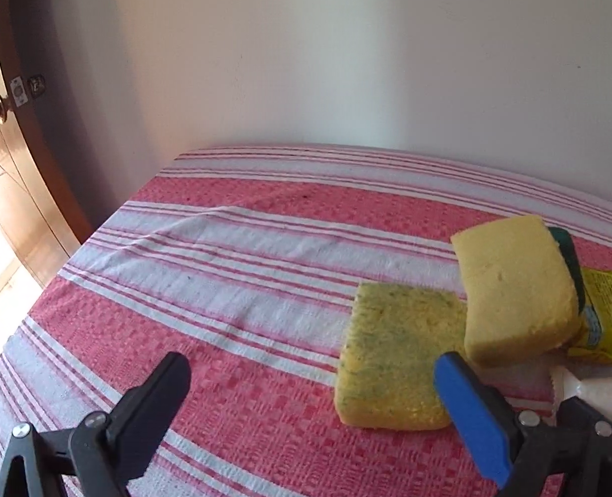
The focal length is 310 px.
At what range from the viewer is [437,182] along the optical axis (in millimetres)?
251

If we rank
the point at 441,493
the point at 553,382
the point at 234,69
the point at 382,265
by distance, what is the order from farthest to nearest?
the point at 234,69
the point at 382,265
the point at 553,382
the point at 441,493

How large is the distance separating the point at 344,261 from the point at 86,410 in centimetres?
18.4

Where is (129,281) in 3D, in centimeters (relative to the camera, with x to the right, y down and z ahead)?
(-13.2, 2.3, 20.1)

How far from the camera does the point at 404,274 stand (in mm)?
175

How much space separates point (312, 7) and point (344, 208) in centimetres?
21.2

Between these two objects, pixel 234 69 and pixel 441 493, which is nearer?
pixel 441 493

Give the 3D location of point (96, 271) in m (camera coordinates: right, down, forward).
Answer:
(-0.177, 0.016, 0.215)

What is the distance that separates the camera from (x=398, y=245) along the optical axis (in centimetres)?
19.5

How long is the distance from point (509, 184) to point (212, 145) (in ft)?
1.199

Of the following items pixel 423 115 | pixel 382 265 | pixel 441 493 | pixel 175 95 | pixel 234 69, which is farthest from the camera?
pixel 175 95

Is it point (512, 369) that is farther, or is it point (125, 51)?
point (125, 51)

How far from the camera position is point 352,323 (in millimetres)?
128

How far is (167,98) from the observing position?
36.1 centimetres

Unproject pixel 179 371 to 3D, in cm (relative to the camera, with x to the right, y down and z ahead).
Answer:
(-4.5, 4.2, 9.4)

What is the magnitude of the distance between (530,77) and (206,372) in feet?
1.161

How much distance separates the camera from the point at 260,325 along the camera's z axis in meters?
0.160

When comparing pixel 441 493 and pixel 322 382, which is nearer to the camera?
pixel 441 493

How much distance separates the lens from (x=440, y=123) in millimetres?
273

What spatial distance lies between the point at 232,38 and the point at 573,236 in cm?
39.1

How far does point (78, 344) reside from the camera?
15.9 centimetres

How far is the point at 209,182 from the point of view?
11.72 inches

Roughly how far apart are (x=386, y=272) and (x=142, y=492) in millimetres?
180
